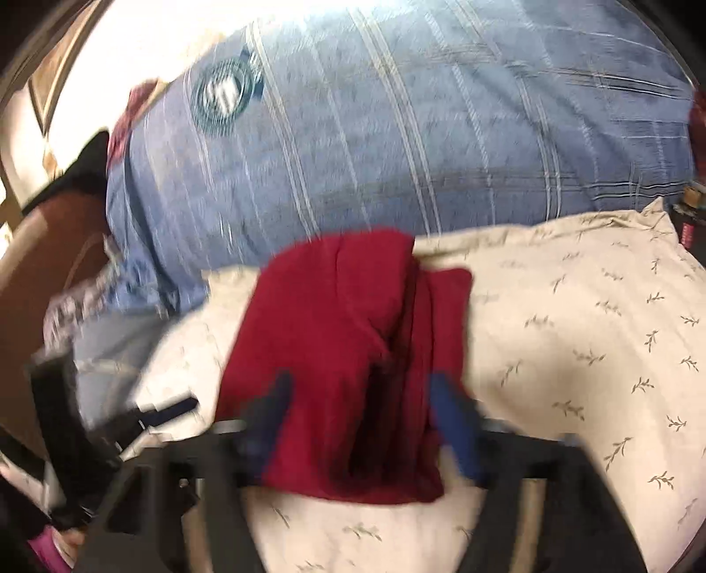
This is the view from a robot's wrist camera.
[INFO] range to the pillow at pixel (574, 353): 15.2 centimeters.
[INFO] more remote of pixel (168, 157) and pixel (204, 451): Pixel (168, 157).
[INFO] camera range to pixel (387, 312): 20.1 centimeters.
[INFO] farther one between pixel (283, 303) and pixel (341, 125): Pixel (341, 125).
